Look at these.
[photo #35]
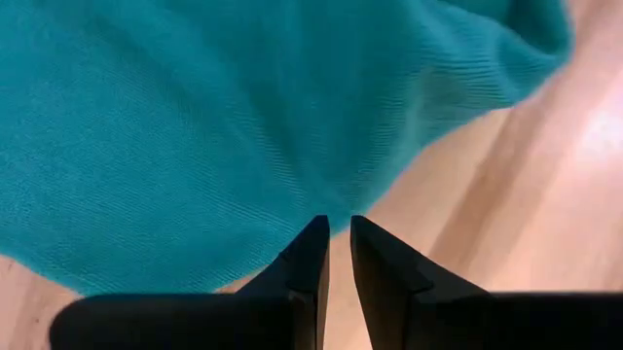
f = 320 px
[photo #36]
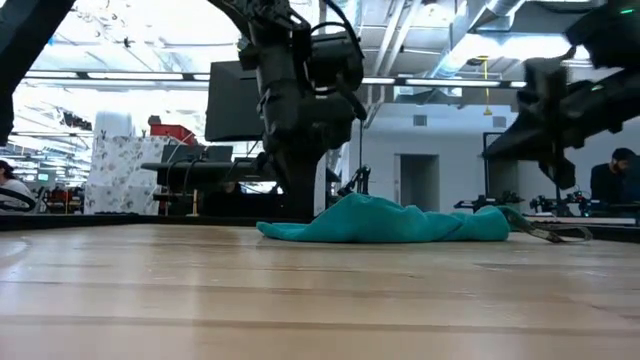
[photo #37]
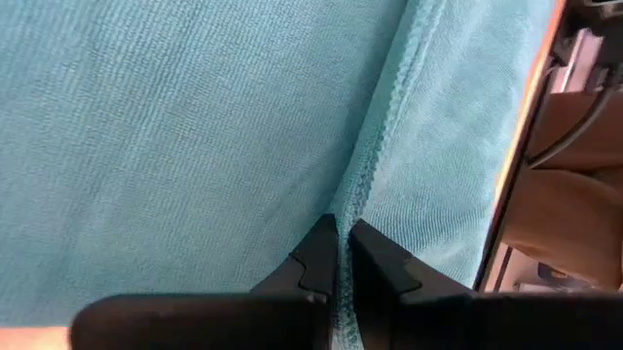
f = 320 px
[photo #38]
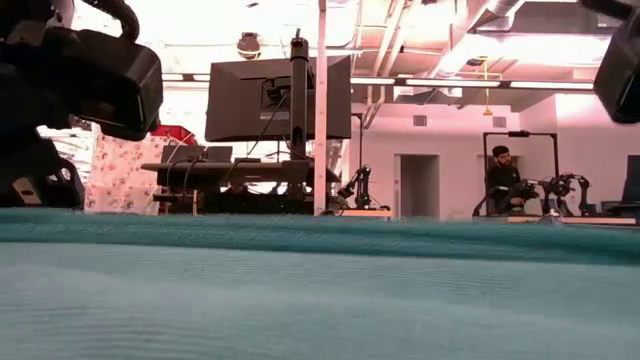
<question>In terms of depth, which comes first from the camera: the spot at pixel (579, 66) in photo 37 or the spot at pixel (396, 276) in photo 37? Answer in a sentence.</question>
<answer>The spot at pixel (396, 276) in photo 37 is closer.</answer>
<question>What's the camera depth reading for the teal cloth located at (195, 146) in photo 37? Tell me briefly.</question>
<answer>Roughly 0.089m from the viewpoint.</answer>
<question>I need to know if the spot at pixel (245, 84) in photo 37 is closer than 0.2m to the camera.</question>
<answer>Yes</answer>
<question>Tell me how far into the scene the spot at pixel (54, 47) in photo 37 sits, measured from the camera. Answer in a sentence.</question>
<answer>The camera is 0.070m from the spot at pixel (54, 47) in photo 37.</answer>
